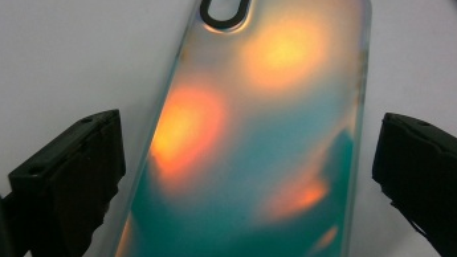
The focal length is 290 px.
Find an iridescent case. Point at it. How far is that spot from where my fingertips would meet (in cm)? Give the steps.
Where the fingertips would meet: pixel (248, 132), depth ≈ 11.2 cm
Iridescent case: pixel (240, 209), depth ≈ 8.7 cm
Forward = object depth − fingertip depth = 8.7 − 11.2 = -2.5 cm
Right of the fingertips ≈ -0.5 cm
Down from the fingertips ≈ 2.2 cm
Straight-line distance = √(forward² + right² + down²) = √((-2.5)² + (-0.5)² + 2.2²) = 3.4 cm
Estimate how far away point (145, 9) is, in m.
0.132
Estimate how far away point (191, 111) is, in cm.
9.8
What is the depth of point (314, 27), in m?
0.107
